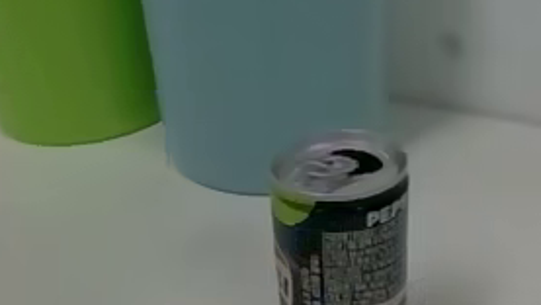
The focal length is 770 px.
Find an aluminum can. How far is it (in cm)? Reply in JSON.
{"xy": [338, 268], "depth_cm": 28.1}
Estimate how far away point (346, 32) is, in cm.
43.5
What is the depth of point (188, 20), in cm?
42.8
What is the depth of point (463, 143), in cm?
51.1
